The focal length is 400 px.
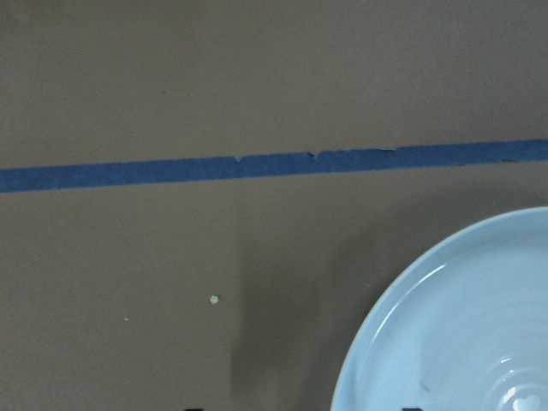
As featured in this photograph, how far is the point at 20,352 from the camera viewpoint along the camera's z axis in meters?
0.16

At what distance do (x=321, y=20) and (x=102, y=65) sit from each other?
3.84 inches

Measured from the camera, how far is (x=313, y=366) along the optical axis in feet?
0.56

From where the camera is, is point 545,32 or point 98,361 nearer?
point 98,361

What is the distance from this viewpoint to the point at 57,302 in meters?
0.17

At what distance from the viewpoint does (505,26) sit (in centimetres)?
18.4

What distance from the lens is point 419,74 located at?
7.08 inches

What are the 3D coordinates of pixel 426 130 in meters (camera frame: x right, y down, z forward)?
(0.068, -0.035, 0.179)

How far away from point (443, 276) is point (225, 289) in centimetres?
9.3

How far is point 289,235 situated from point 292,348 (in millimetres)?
48

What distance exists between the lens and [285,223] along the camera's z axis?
0.17 meters

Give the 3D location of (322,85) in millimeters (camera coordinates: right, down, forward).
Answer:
(21, -54, 177)

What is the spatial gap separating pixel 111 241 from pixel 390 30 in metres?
0.15

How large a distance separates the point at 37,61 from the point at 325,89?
124 millimetres

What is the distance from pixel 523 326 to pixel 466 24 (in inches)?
5.42

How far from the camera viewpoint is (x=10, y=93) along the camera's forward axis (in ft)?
0.55

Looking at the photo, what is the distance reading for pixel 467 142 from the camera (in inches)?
7.09

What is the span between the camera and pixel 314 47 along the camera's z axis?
177 millimetres

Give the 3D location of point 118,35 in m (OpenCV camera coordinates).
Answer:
(-0.067, -0.074, 0.171)
